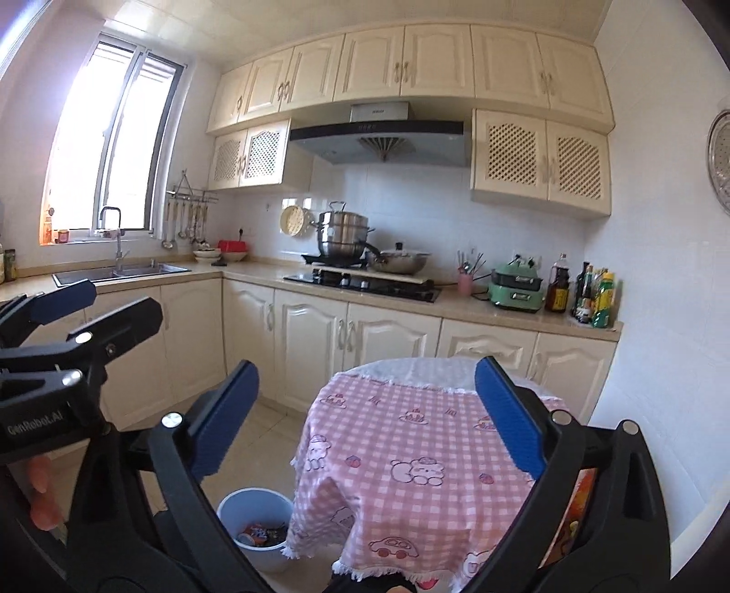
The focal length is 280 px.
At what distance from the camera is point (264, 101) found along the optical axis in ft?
4.872

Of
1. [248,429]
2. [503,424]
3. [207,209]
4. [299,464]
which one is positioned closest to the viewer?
[503,424]

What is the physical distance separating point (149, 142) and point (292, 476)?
223.1 centimetres

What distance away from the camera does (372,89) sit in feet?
4.050

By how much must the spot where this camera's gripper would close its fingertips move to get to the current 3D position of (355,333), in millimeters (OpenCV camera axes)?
(-50, 194, 1110)

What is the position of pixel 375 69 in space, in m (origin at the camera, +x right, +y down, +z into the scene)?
(0.047, -1.148, 1.209)

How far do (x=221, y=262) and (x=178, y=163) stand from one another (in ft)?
2.682

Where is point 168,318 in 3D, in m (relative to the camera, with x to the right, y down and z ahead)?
(-0.997, 0.186, 1.157)

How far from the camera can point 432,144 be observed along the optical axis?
127.1cm

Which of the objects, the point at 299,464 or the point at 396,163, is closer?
the point at 299,464

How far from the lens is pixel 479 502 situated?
0.268 m

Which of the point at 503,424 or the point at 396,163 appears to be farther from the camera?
the point at 396,163

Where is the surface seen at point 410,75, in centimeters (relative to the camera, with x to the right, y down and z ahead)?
(22.7, -105.6, 115.2)

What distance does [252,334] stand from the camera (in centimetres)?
146.4

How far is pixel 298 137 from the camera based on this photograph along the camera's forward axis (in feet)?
4.373

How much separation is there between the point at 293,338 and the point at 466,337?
827 mm

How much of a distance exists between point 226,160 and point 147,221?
73.8 centimetres

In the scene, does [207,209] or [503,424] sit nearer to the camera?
[503,424]

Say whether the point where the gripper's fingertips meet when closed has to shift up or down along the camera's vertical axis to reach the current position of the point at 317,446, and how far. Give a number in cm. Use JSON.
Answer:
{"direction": "down", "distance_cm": 22.7}

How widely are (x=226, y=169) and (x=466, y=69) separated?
1.710 metres

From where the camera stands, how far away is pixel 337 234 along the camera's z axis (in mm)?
1480

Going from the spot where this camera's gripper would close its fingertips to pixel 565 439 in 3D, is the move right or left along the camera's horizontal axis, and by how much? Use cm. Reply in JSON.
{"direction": "right", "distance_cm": 5.6}

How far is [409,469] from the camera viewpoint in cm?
34.8

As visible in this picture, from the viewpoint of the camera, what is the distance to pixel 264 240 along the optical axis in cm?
208.0

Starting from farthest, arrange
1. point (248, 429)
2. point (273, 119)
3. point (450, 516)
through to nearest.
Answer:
point (273, 119) → point (248, 429) → point (450, 516)

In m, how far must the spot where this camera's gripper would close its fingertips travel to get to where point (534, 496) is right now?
0.096

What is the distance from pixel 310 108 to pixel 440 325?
138.2 centimetres
